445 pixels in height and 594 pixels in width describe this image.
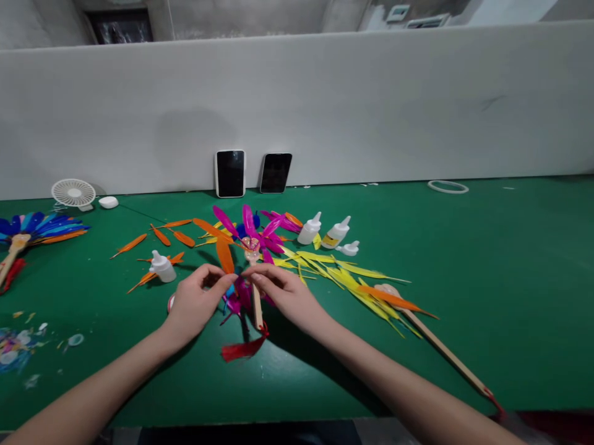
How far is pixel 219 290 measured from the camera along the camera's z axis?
0.725ft

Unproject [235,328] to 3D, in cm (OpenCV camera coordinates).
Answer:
(-8.0, 19.9, 26.8)

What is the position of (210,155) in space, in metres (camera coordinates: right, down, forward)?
(-0.211, -0.234, 0.481)

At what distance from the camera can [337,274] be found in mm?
400

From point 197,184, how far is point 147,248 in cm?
29.2

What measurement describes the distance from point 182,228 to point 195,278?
0.836 ft

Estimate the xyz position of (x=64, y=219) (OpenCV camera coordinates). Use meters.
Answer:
(-0.534, -0.012, 0.313)

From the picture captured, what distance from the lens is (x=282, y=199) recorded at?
1.982 feet

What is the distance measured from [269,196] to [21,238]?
61.7 centimetres

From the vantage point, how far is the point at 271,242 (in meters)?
0.432

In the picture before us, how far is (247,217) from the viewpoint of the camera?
0.329 metres

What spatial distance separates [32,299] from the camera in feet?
0.623

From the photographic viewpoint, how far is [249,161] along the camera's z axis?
0.545 m

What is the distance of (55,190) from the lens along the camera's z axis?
300 millimetres

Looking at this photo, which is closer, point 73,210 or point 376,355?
point 376,355

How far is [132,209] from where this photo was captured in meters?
0.431

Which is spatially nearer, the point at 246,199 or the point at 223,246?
the point at 223,246

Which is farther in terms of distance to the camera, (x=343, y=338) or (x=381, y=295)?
(x=381, y=295)

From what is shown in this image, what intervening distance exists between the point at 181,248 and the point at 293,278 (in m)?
0.238

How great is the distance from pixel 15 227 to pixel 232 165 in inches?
21.81

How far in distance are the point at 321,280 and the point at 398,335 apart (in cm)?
12.0
